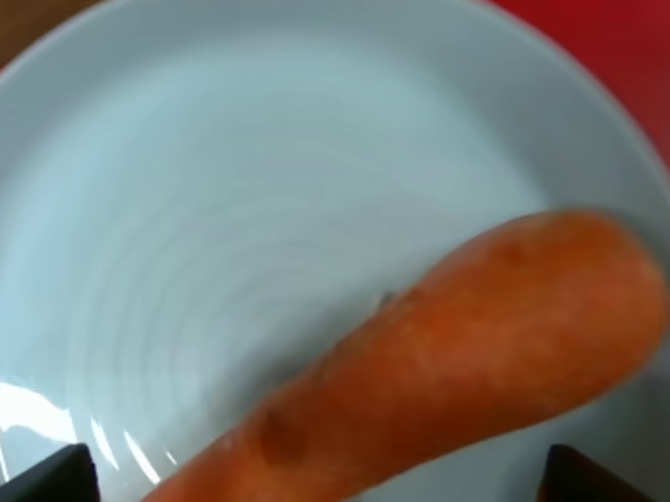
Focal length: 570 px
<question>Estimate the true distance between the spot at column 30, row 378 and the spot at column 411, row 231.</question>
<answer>Roughly 10.1 centimetres.</answer>
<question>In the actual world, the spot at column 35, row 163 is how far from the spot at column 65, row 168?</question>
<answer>Roughly 0.7 centimetres.</answer>
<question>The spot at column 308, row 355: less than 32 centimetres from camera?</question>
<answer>Yes.</answer>
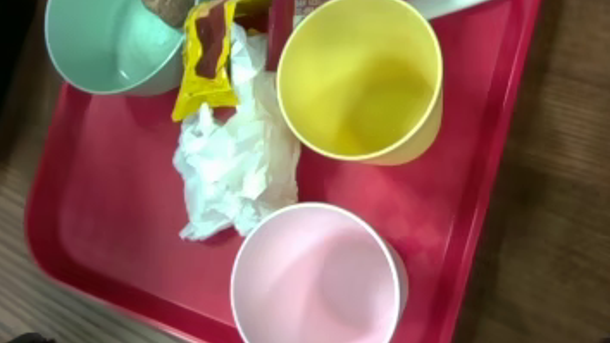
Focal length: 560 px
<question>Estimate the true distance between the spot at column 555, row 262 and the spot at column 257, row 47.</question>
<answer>Roughly 18.9 centimetres.</answer>
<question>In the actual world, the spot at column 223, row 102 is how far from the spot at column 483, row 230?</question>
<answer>Roughly 15.5 centimetres.</answer>
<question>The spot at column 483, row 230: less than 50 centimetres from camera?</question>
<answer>Yes.</answer>
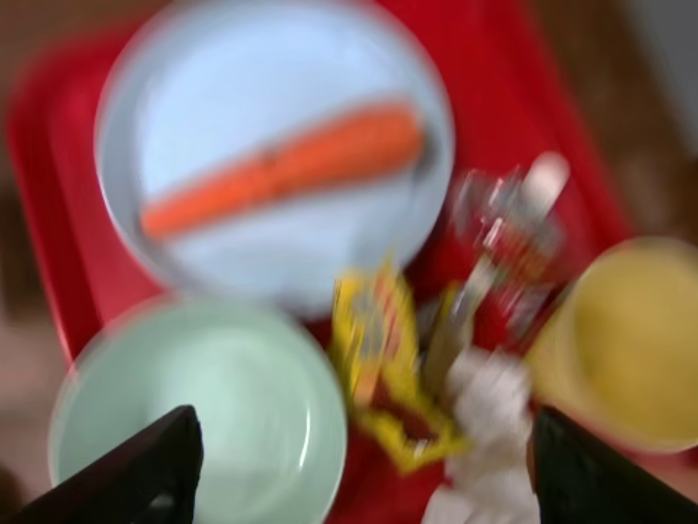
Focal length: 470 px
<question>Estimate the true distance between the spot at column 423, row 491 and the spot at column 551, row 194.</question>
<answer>Roughly 17.3 centimetres.</answer>
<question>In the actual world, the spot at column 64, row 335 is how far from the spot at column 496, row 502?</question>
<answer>Roughly 20.7 centimetres.</answer>
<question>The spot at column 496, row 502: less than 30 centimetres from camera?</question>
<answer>Yes.</answer>
